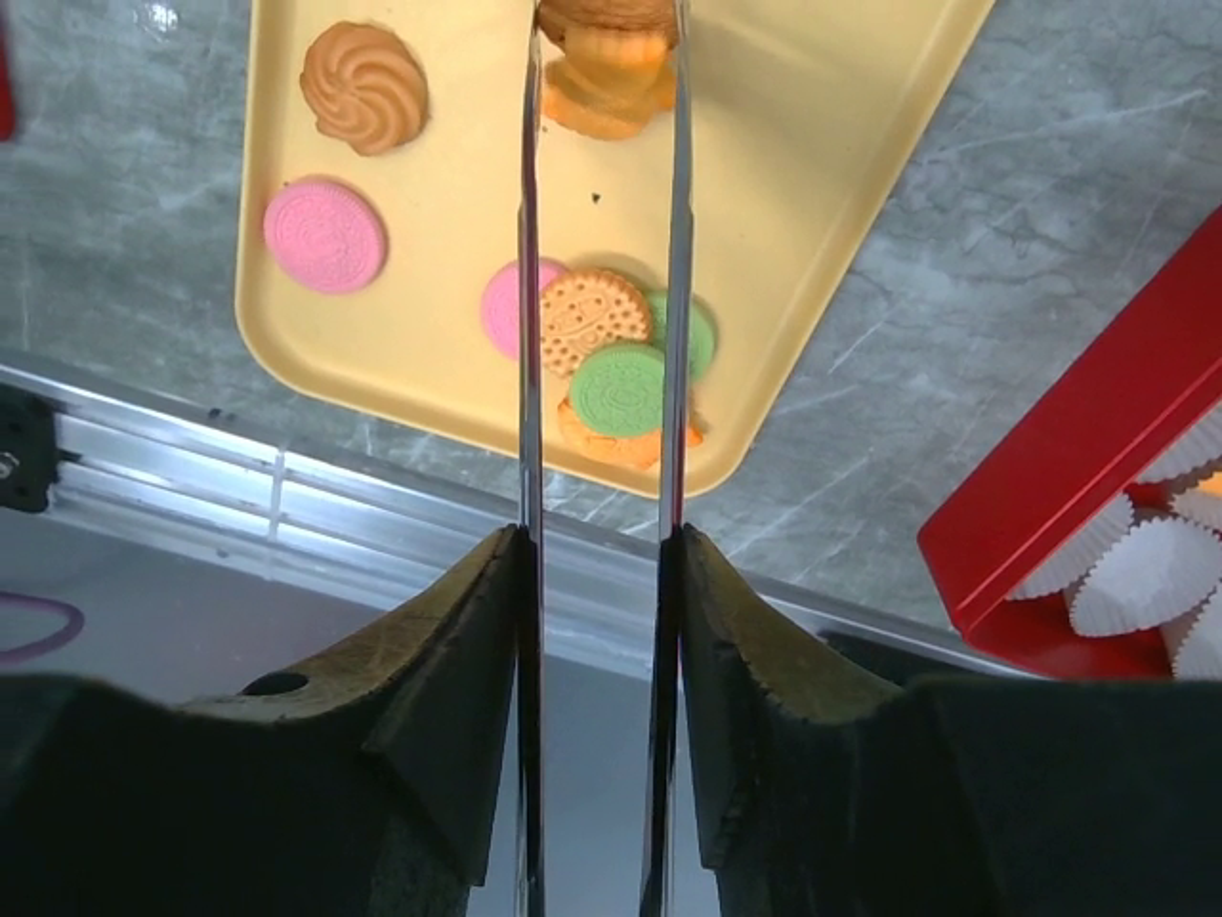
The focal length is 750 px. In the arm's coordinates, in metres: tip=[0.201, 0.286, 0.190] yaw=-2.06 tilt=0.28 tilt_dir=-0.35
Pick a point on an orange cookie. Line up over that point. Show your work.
Orange cookie: at (592, 306)
Spot straight below the gripper: (635, 252)
Error right in the image ≈ -0.015 m
Error up in the image ≈ -0.015 m
Image right, in the arm's axes = (cos(yaw), sin(yaw)) = (cos(-2.06), sin(-2.06)) = (-0.470, -0.883)
Image up, in the arm's axes = (-sin(yaw), cos(yaw)) = (0.883, -0.470)
Move = error right × image right + error up × image up = -0.015 × (-0.470, -0.883) + (-0.015) × (0.883, -0.470) = (-0.006, 0.020) m
Goal = tip + move = (0.201, 0.286) + (-0.006, 0.020) = (0.195, 0.306) m
Length of the move = √((-0.006)² + 0.020²) = 0.021 m
Lined up to begin with (within 0.02 m)? 0.021 ≥ 0.02, so no
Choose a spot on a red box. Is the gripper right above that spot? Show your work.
Red box: at (1142, 383)
Spot straight below the gripper: (635, 252)
Error right in the image ≈ 0.194 m
Error up in the image ≈ -0.038 m
Image right, in the arm's axes = (cos(yaw), sin(yaw)) = (cos(-2.06), sin(-2.06)) = (-0.470, -0.883)
Image up, in the arm's axes = (-sin(yaw), cos(yaw)) = (0.883, -0.470)
Move = error right × image right + error up × image up = 0.194 × (-0.470, -0.883) + (-0.038) × (0.883, -0.470) = (-0.125, -0.153) m
Goal = tip + move = (0.201, 0.286) + (-0.125, -0.153) = (0.076, 0.133) m
Length of the move = √((-0.125)² + (-0.153)²) = 0.198 m
Lined up (within 0.02 m)? 0.198 ≥ 0.02, so no
